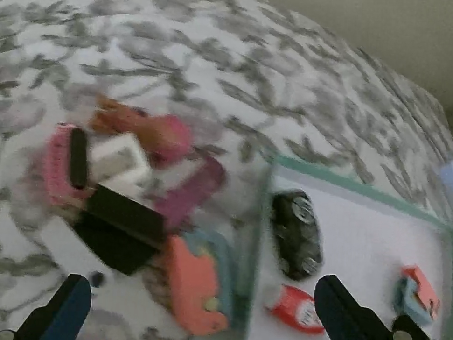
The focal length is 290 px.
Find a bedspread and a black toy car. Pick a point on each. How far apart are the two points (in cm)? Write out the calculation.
Bedspread: pixel (270, 84), depth ≈ 27.6 cm
Black toy car: pixel (294, 222), depth ≈ 20.1 cm
Offset in the image plane ≈ 13.6 cm
Depth offset = 27.6 − 20.1 = 7.5 cm
Total distance = √(offset in the image plane² + depth offset²) = √(13.6² + 7.5²) = 15.5 cm
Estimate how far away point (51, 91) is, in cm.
22.4
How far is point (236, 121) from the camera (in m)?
0.255
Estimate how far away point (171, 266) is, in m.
0.183
